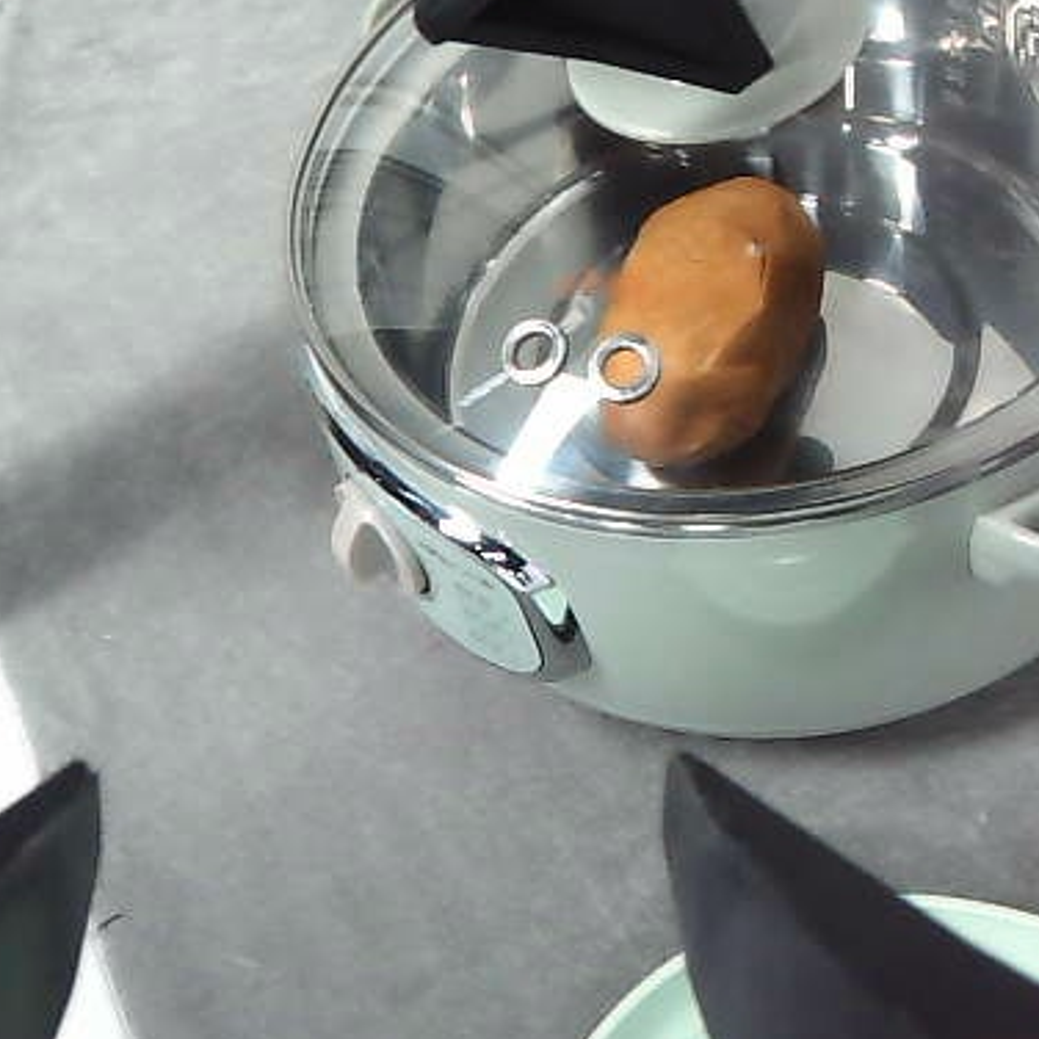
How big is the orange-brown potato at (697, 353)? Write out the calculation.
Actual span ≈ 8.7 cm
Opposite edges: (661, 464), (756, 178)
Apparent span = sqrt((756 - 661)^2 + (464 - 178)^2) = 301 px
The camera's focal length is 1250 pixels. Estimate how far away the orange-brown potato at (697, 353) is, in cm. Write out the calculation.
Distance = focal length * actual span / apparent span = 1250 * 8.7 / 301 = 36.1 cm
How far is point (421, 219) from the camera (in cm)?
40.2
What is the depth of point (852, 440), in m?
0.383
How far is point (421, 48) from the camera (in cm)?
39.1
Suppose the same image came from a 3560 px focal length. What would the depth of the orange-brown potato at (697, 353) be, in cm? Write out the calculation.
Distance = focal length * actual span / apparent span = 3560 * 8.7 / 301 = 102.9 cm
